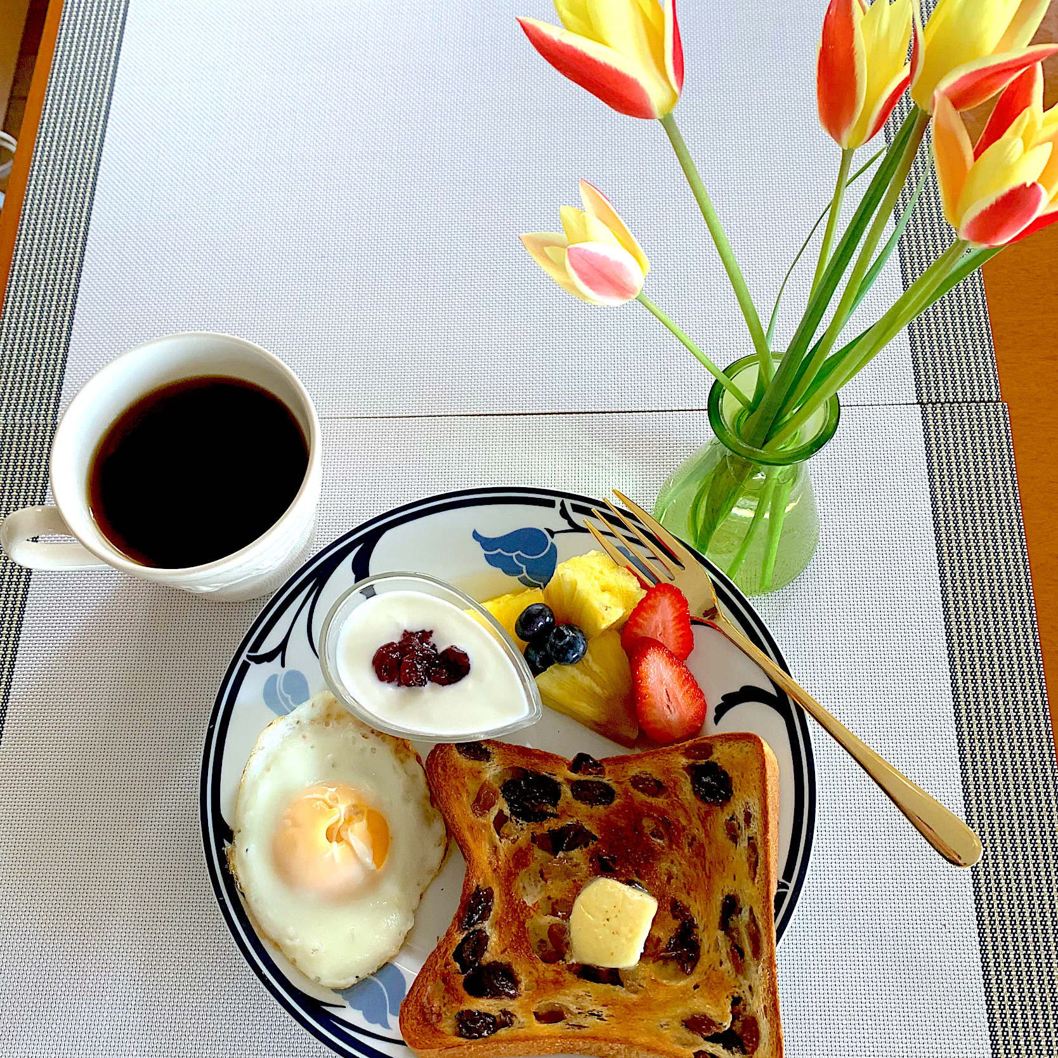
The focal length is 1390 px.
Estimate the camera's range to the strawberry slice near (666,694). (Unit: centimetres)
50.4
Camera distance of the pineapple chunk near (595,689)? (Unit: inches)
20.4
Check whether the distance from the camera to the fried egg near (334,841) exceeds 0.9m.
no
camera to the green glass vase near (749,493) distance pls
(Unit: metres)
0.500
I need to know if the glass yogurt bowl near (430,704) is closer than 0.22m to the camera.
no
